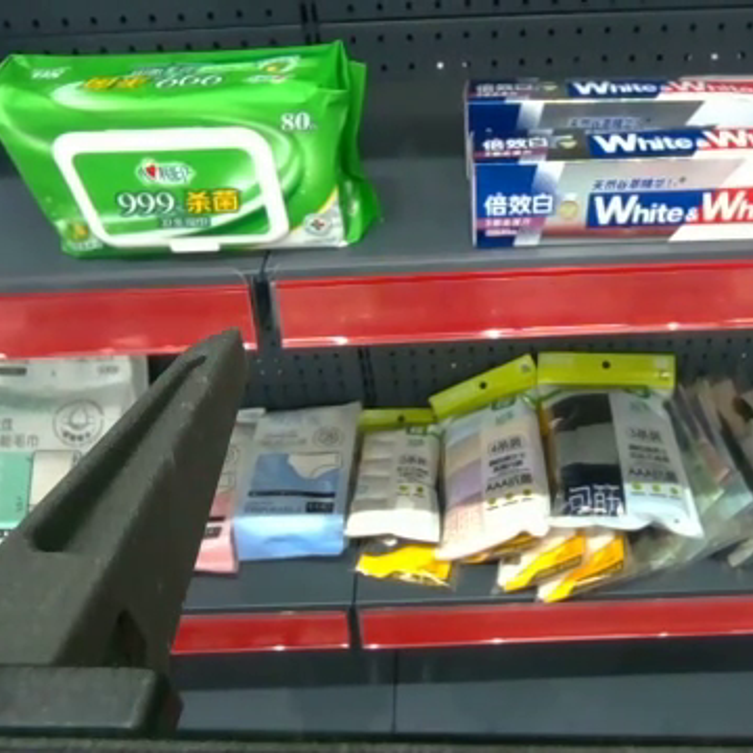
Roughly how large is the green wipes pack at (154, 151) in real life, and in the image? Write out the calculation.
True size ≈ 18.7 cm
Opposite edges: (11, 157), (356, 144)
Size in the image = √((356 - 11)² + (157 - 144)²) = 345 px
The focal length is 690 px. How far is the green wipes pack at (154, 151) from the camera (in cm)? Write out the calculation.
Depth = focal length · true size / size in the image = 690 · 18.7 / 345 = 37.4 cm
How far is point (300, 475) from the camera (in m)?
0.768
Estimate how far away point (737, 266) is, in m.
0.403
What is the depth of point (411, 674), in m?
0.990
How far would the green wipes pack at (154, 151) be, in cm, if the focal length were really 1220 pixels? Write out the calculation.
Depth = focal length · true size / size in the image = 1220 · 18.7 / 345 = 66.1 cm
